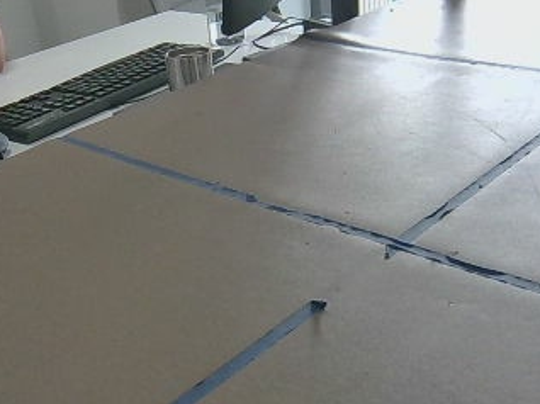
depth of the surface at (29, 165)
A rough figure will do. Use a full sentence.
Seen from the camera, the surface at (29, 165) lies at a depth of 745 millimeters.
Please compute the straight-line distance between the surface at (245, 364) and the surface at (435, 53). A rough figure will do. Use a full sentence.
distance from the surface at (245, 364) to the surface at (435, 53) is roughly 624 millimeters
Find the depth of the surface at (245, 364). A rough figure will do. Tell me briefly.
The scene depth at the surface at (245, 364) is 440 millimeters.
camera to the surface at (187, 375) distance pls
A rough figure will do. Use a full sentence.
The distance between the lens and the surface at (187, 375) is 433 millimeters.
distance camera the surface at (228, 175)
A rough figure will do. Use a full sentence.
The camera is separated from the surface at (228, 175) by 680 millimeters.
What distance separates the surface at (462, 282) from the camera? A rough figure will do. Use a full sentence.
The estimated depth of the surface at (462, 282) from the camera is 502 millimeters.
